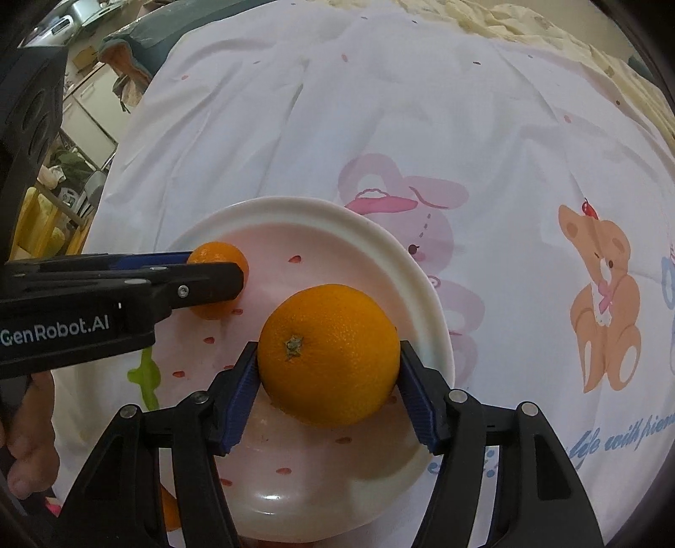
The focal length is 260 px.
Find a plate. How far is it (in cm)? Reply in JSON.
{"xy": [296, 482], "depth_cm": 11.1}
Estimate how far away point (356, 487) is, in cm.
9.7
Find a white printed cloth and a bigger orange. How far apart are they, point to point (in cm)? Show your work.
White printed cloth: at (507, 162), depth ~ 14.5 cm
Bigger orange: at (329, 347), depth ~ 8.7 cm
Gap across the image ~ 17.4 cm
Depth gap = 14.5 - 8.7 = 5.8 cm
Straight-line distance = sqrt(gap across the image**2 + depth gap**2) = sqrt(17.4**2 + 5.8**2) = 18.3 cm
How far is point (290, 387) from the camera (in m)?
0.088
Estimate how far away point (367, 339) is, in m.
0.090
